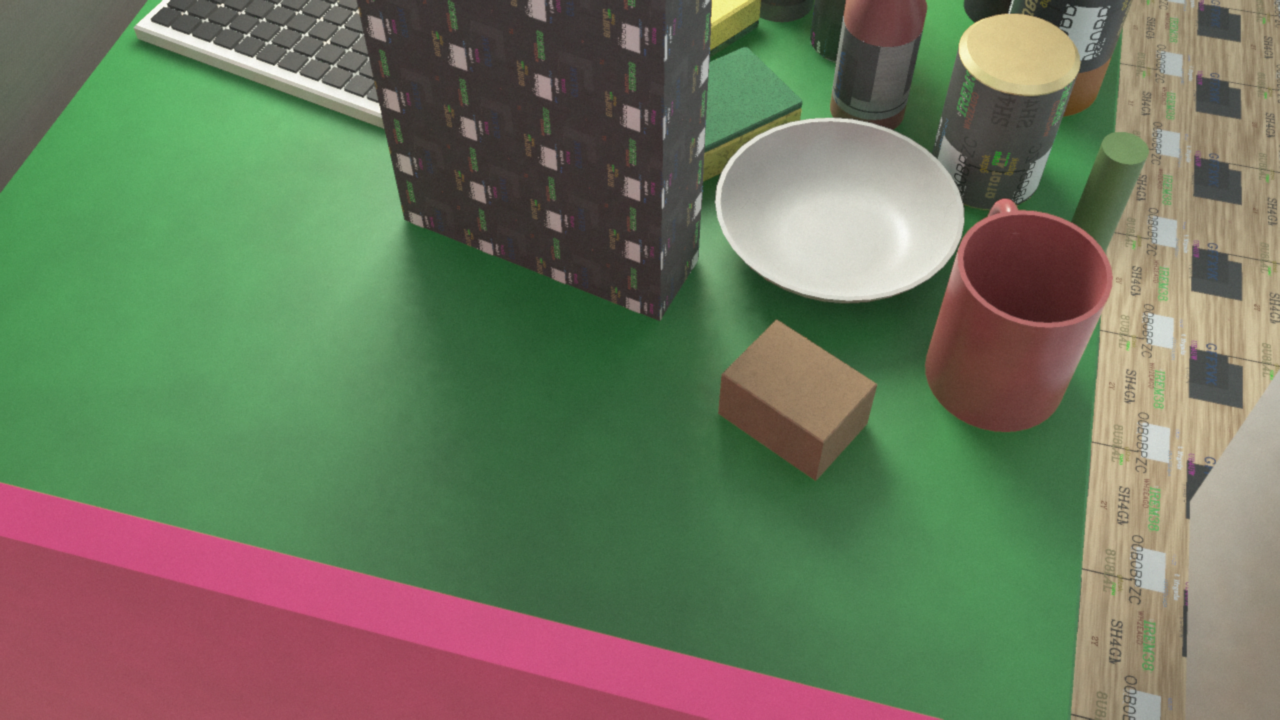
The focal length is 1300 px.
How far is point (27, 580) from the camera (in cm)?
50.7
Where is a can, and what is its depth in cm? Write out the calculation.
Position in the image: (1004, 107)
Opposite edges: (969, 206), (1032, 16)
Span in pixels = √((1032 - 969)² + (206 - 16)²) = 200 px
Physical span ≈ 12.5 cm
Distance from the camera = focal length × physical span / span in pixels = 1300 × 12.5 / 200 = 81.2 cm
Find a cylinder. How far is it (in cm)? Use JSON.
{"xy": [1110, 185], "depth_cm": 78.7}
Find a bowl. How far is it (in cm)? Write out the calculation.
Position in the image: (839, 210)
Opposite edges: (717, 210), (962, 210)
Span in pixels = 962 - 717 = 245 px
Physical span ≈ 15.6 cm
Distance from the camera = focal length × physical span / span in pixels = 1300 × 15.6 / 245 = 82.8 cm
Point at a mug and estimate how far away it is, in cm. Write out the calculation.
Position in the image: (1003, 350)
Opposite edges: (966, 422), (1058, 217)
Span in pixels = √((1058 - 966)² + (422 - 217)²) = 225 px
Physical span ≈ 12.9 cm
Distance from the camera = focal length × physical span / span in pixels = 1300 × 12.9 / 225 = 74.5 cm
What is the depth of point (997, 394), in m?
0.738
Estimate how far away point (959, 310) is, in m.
0.717
